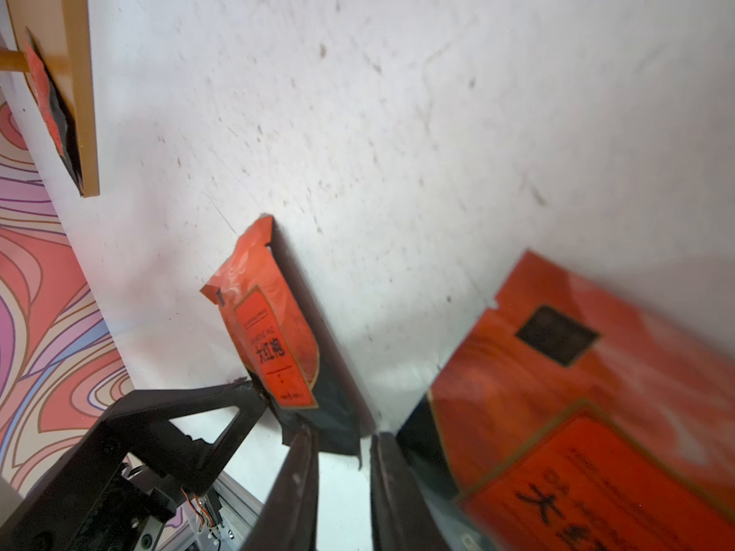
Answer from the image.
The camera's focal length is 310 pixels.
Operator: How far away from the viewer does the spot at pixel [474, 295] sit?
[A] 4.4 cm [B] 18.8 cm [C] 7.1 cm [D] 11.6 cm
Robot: C
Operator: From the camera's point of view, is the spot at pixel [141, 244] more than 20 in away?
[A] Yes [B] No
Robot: B
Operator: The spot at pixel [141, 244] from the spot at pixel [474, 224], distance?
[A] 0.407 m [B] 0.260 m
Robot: B
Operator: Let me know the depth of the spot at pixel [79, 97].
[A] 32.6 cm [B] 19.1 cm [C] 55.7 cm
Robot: B
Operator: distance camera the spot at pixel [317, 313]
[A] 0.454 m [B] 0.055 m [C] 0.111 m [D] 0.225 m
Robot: C
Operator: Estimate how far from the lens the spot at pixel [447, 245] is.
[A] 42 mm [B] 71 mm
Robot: B
